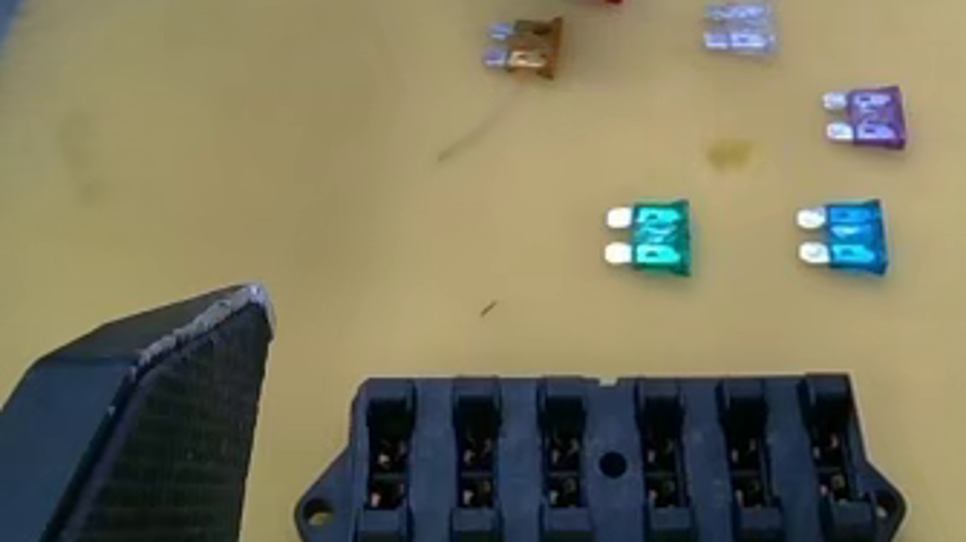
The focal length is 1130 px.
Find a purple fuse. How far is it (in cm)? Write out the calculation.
Position in the image: (872, 122)
Opposite edges: (828, 124), (902, 116)
Size in pixels = sqrt((902 - 828)^2 + (124 - 116)^2) = 74 px
Real size: about 1.8 cm
Depth = focal length * real size / size in pixels = 1130 * 1.8 / 74 = 27.5 cm
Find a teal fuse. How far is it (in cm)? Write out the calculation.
Position in the image: (852, 246)
Opposite edges: (801, 243), (882, 237)
Size in pixels = sqrt((882 - 801)^2 + (243 - 237)^2) = 81 px
Real size: about 1.8 cm
Depth = focal length * real size / size in pixels = 1130 * 1.8 / 81 = 25.1 cm
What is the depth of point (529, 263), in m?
0.25
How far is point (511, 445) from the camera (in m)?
0.20
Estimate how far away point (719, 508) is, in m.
0.19
